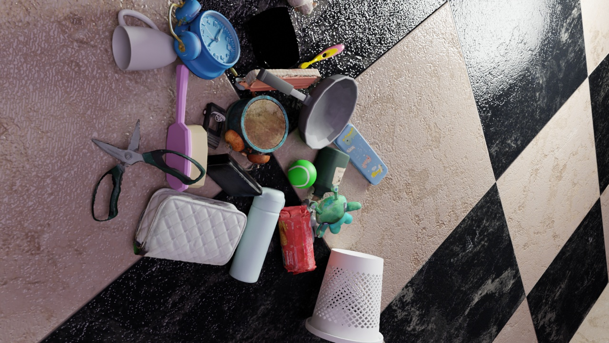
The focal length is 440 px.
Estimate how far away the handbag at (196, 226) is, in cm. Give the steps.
Edge pixels: (140, 216), (239, 240)
True size ≈ 20.2 cm
Size in the image = √((239 − 140)² + (240 − 216)²) = 102 px
Depth = focal length × true size / size in the image = 440 × 20.2 / 102 = 87.1 cm
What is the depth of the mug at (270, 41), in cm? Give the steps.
Edge pixels: (270, 8), (287, 68)
True size ≈ 12.3 cm
Size in the image = √((287 − 270)² + (68 − 8)²) = 62 px
Depth = focal length × true size / size in the image = 440 × 12.3 / 62 = 87.3 cm
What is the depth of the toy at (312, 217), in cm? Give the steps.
Edge pixels: (304, 198), (316, 236)
True size ≈ 9.5 cm
Size in the image = √((316 − 304)² + (236 − 198)²) = 40 px
Depth = focal length × true size / size in the image = 440 × 9.5 / 40 = 104.5 cm
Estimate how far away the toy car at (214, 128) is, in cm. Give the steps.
Edge pixels: (215, 103), (211, 148)
True size ≈ 8.6 cm
Size in the image = √((215 − 211)² + (148 − 103)²) = 45 px
Depth = focal length × true size / size in the image = 440 × 8.6 / 45 = 84.1 cm
